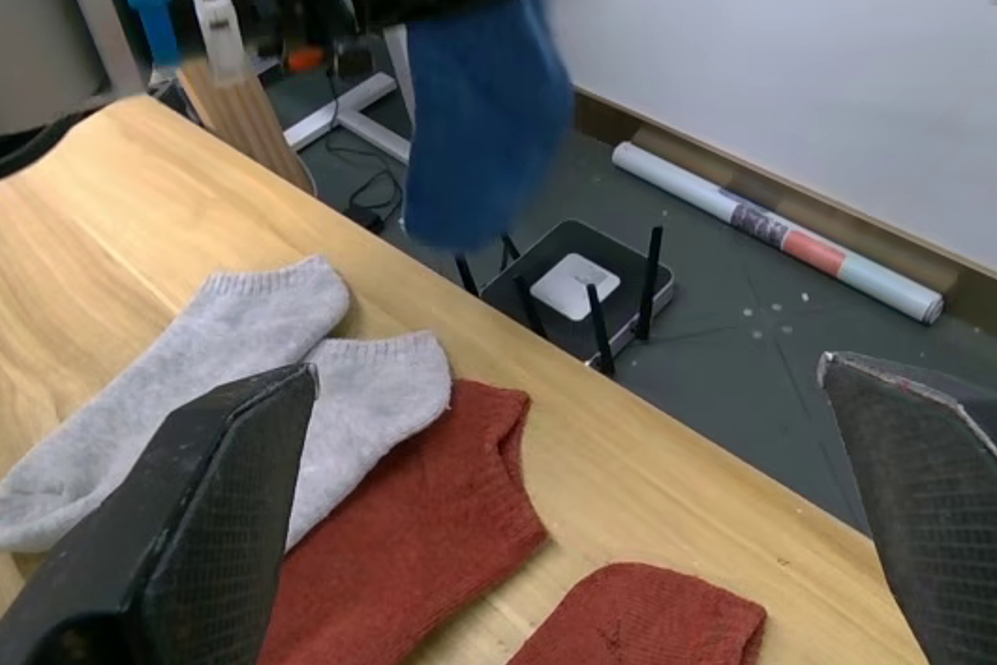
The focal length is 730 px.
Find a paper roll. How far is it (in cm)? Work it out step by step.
Pixel: (770, 228)
Edges: (615, 150), (939, 313)
Apparent span = sqrt((939 - 615)^2 + (313 - 150)^2) = 363 px
Real span: about 62.6 cm
Distance = focal length * real span / apparent span = 730 * 62.6 / 363 = 125.9 cm
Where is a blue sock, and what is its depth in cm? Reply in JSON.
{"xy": [477, 79], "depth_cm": 27.4}
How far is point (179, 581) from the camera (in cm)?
6.3
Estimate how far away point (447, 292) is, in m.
0.372
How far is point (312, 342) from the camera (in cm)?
34.6
